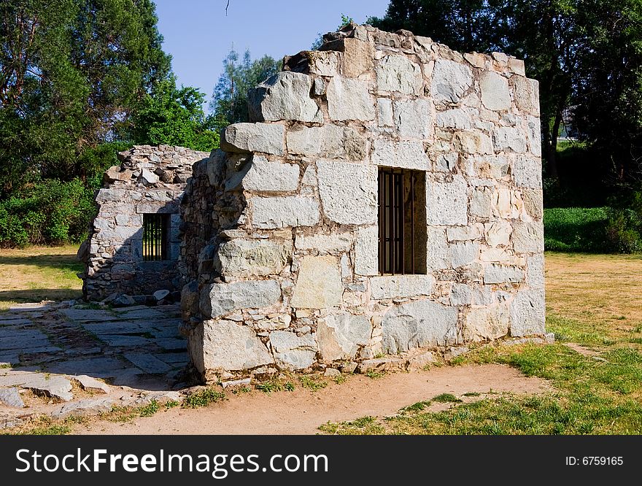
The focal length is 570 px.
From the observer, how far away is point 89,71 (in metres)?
31.0

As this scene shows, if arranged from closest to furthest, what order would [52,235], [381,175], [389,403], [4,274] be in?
[389,403] < [381,175] < [4,274] < [52,235]

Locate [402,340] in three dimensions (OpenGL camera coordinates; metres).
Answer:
(0.85, -1.02, -5.98)

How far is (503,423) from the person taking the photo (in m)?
4.25

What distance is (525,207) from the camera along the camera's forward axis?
715cm

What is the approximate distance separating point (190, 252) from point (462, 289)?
201 inches

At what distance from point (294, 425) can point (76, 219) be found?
70.6ft

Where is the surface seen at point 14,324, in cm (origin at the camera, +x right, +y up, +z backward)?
(-482, -128, -895)

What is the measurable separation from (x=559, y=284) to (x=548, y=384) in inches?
371

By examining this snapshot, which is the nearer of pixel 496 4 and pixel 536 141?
pixel 536 141

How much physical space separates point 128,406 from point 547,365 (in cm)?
425

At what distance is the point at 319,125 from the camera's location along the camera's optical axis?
5543 mm

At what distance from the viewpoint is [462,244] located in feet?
21.3

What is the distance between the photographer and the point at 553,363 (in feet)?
20.3

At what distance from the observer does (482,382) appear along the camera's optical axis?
221 inches

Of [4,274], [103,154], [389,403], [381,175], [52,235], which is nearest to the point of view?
[389,403]

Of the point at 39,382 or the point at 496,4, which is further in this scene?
the point at 496,4

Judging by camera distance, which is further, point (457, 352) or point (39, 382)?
point (457, 352)

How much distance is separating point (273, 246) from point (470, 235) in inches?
99.3

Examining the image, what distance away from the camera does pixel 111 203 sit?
41.4 ft

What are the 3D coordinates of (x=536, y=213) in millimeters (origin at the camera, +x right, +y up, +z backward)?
(2733, 375, -7227)

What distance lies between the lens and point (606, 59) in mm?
25328

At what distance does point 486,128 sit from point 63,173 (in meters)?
24.5
